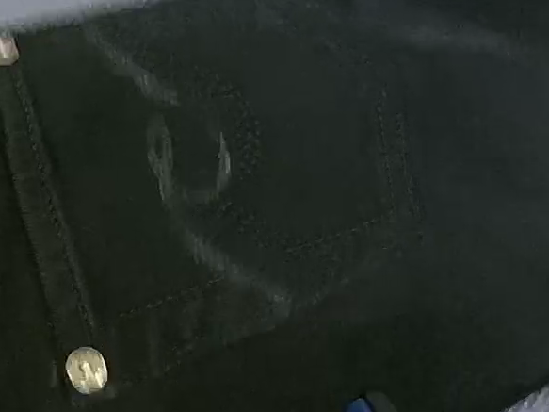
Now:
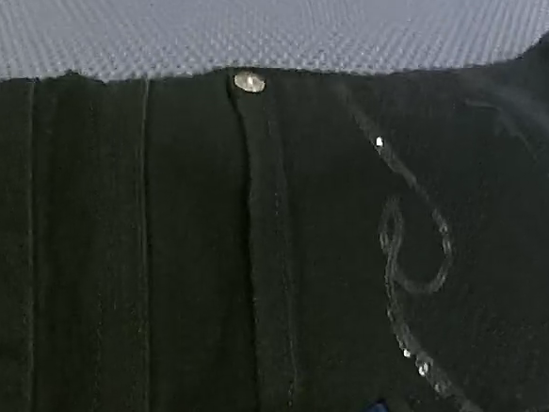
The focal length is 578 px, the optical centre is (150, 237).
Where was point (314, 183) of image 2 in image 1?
[70, 122]
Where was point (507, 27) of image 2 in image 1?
out of view
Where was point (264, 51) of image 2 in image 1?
[49, 12]
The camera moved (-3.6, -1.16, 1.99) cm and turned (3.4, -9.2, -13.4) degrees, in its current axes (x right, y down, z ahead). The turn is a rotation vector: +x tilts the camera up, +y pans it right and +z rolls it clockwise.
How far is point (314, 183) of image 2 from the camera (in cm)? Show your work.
Match in image 1: (70, 122)
Lens distortion: small
Corrected for the turn = (70, 122) rotated by (-3.4, 9.2, 13.4) degrees = (187, 153)
Parallax in x = 187 − 314 = -127 px
Pixels from centre = 187 − 150 = 37 px
Depth = (focal length × move right − pixels from centre × move ahead) / parallax = (578 × (-3.6) − 37 × 1.99) / (-127) = (-2080.8 − 73.63) / (-127) = -2154.43 / (-127) = 17.0 cm
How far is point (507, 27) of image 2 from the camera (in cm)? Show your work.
Match in image 1: out of view, so can't triangulate
Estimated depth ≈ 27.8 cm
